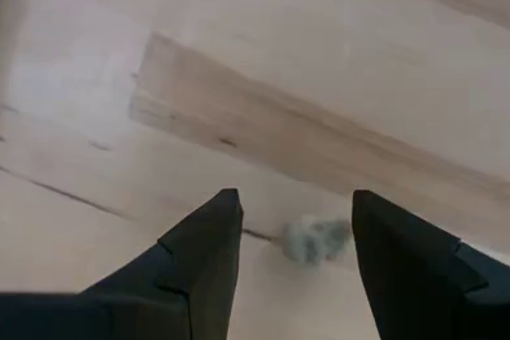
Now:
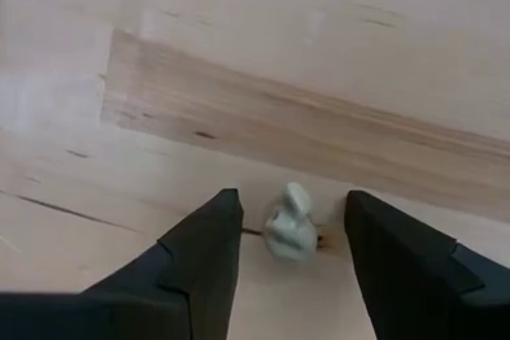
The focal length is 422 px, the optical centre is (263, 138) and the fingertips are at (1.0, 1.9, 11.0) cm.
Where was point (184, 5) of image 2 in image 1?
[221, 19]
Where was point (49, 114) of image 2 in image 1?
[74, 105]
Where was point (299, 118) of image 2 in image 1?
[318, 137]
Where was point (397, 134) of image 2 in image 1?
[403, 161]
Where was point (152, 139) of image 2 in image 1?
[175, 140]
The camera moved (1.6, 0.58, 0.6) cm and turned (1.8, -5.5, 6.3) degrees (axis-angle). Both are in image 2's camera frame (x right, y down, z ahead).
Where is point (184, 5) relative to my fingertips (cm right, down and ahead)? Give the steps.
Same point in image 1: (221, 19)
Lens distortion: small
With the camera's turn undone = (221, 19) rotated by (-1.8, 5.5, -6.3) degrees = (250, 37)
Shift in x = 250 - 184 = 66 px
Pixels from centre = 250 - 263 = -13 px
Depth = (focal length * move right - pixels from centre * move ahead) / shift = (422 * 1.6 - (-13) * 0.6) / 66 = (675.2 - (-7.8)) / 66 = 683 / 66 = 10.3 cm
Right of the camera = (x - centre x) * depth / focal length = (184 - 263) * 10.3 / 422 = -1.9 cm
Down from the camera = (y - centre y) * depth / focal length = (5 - 138) * 10.3 / 422 = -3.2 cm
Offset = (right, down, depth) - fingertips = (-1.9, -3.2, 10.3) - (1.0, 1.9, 11.0) = (-2.9, -5.1, -0.7) cm
Between the fingers? no
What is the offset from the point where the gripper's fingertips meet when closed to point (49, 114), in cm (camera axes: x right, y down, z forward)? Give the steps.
Same point in image 1: (74, 105)
Lens distortion: small
With the camera's turn undone = (74, 105) rotated by (-1.8, 5.5, -6.3) degrees = (119, 137)
Shift in x = 119 - 49 = 70 px
Pixels from centre = 119 - 263 = -144 px
Depth = (focal length * move right - pixels from centre * move ahead) / shift = (422 * 1.6 - (-144) * 0.6) / 70 = (675.2 - (-86.4)) / 70 = 761.6 / 70 = 10.9 cm
Right of the camera = (x - centre x) * depth / focal length = (49 - 263) * 10.9 / 422 = -5.5 cm
Down from the camera = (y - centre y) * depth / focal length = (114 - 138) * 10.9 / 422 = -0.6 cm
Offset = (right, down, depth) - fingertips = (-5.5, -0.6, 10.9) - (1.0, 1.9, 11.0) = (-6.5, -2.5, -0.1) cm
Between the fingers? no
